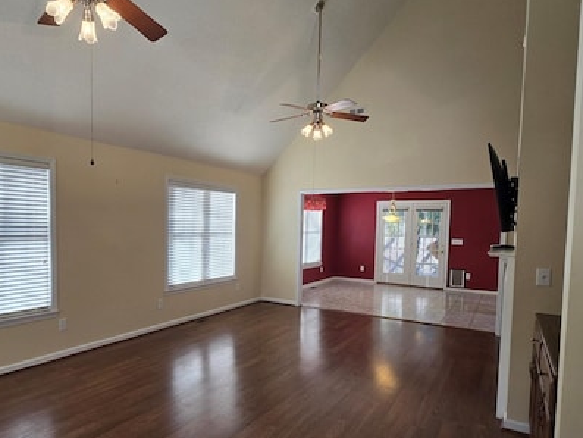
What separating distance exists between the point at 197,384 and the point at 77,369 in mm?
1341

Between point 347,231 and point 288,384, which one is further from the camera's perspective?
point 347,231

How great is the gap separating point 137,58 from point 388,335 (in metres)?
4.61

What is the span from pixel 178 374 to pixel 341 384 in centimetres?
161

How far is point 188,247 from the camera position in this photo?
606 cm

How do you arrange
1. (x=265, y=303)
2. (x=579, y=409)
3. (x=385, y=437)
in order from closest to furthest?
(x=579, y=409) < (x=385, y=437) < (x=265, y=303)

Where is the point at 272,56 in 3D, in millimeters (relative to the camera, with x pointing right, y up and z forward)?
(-267, 1904, 4883)

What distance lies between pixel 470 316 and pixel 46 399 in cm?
646

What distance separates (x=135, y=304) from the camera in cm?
504

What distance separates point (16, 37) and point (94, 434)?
122 inches

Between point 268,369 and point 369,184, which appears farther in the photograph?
point 369,184

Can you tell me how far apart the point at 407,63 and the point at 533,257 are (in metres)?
3.95

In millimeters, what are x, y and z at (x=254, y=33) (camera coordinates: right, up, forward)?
(-427, 1961, 4381)

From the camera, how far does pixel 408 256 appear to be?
1029 centimetres

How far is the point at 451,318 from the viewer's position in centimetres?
684

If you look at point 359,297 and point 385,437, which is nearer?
point 385,437

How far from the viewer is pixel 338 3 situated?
4.87 metres

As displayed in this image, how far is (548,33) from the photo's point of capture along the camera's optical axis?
3092 mm

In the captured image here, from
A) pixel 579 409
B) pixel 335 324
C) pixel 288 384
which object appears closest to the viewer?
pixel 579 409

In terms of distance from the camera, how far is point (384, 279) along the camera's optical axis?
1056cm

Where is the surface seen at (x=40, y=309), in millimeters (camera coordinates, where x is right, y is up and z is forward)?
(-2704, -972, 3886)

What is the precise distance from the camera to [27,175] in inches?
151

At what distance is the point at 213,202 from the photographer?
663 cm
